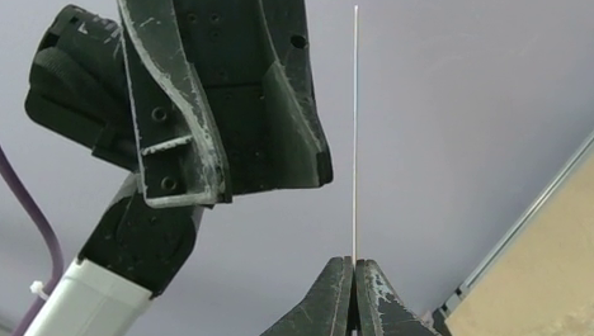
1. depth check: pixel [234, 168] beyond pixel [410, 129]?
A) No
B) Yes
A)
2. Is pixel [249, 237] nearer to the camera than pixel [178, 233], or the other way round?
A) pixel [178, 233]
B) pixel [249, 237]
A)
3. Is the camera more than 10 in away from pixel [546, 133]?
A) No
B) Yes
B)
